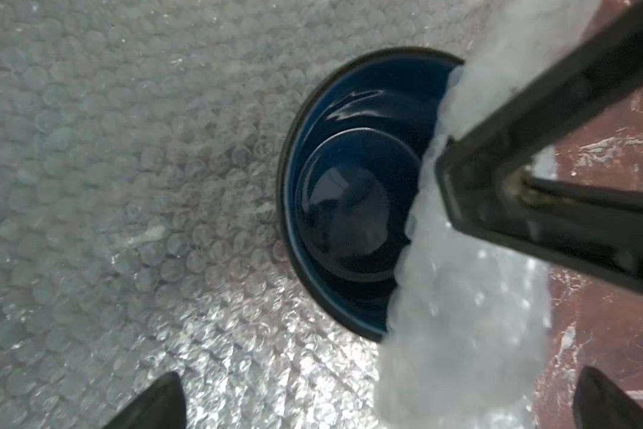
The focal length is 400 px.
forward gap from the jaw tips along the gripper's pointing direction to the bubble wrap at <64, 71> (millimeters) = 114
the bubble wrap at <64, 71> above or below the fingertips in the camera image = above
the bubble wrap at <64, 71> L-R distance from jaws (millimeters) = 140 to the left
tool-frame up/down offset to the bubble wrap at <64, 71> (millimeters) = 40 up
